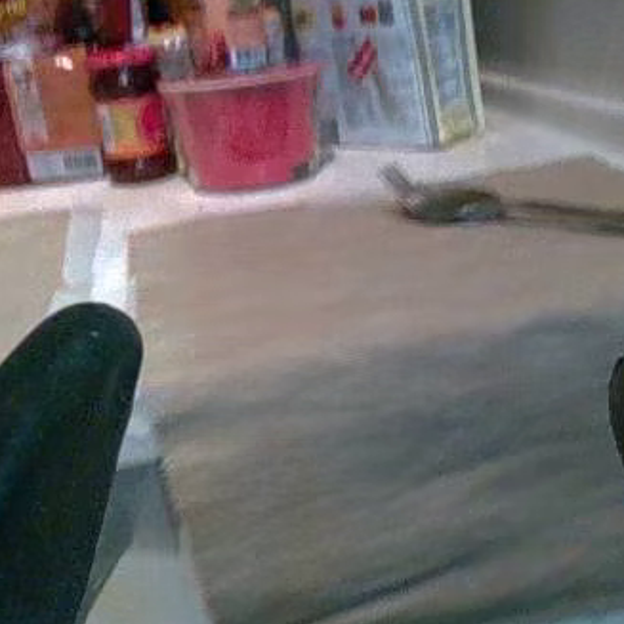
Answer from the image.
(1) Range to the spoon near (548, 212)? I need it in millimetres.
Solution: It's 444 mm away.
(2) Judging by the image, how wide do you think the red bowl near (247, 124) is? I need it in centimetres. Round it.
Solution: It measures about 11 cm.
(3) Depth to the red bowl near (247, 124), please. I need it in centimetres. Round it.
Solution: The red bowl near (247, 124) sits about 56 cm away.
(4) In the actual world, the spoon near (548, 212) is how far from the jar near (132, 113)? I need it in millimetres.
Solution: Around 356 mm, point to point.
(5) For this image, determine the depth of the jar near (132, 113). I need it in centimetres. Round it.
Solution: Roughly 63 cm from the viewpoint.
